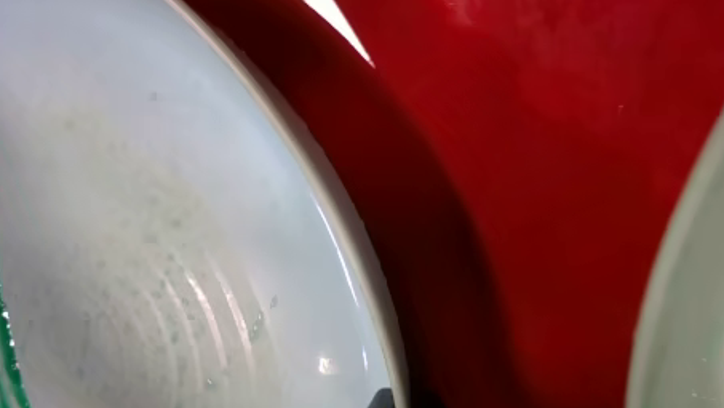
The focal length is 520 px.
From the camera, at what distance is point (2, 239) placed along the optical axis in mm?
127

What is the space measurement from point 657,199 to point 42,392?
14.8cm

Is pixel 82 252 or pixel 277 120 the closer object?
pixel 277 120

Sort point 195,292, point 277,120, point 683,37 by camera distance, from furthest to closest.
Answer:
point 195,292
point 277,120
point 683,37

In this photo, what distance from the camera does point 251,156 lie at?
0.093 meters

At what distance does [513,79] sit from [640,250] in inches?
1.30

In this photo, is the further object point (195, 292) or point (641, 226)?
point (195, 292)

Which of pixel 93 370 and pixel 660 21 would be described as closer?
pixel 660 21

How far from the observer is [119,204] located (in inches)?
4.23

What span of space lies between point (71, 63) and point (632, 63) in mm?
97

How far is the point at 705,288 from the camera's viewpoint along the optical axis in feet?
0.237

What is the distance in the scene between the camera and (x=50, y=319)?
0.418 ft

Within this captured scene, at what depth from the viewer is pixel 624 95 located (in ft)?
0.240

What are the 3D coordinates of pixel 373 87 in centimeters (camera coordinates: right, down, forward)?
(0.2, -2.0, 8.9)

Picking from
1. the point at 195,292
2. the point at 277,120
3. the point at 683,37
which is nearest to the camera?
the point at 683,37

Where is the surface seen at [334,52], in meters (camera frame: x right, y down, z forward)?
(-0.004, -0.026, 0.090)

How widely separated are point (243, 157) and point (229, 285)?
0.030 metres

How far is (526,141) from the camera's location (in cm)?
8.0

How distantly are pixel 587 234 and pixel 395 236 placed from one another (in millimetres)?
33

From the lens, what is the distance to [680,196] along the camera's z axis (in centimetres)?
7.3

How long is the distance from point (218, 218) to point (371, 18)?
4.8 centimetres

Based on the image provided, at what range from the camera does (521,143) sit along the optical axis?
0.265 ft

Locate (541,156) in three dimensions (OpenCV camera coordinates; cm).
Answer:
(2.8, -0.8, 8.0)
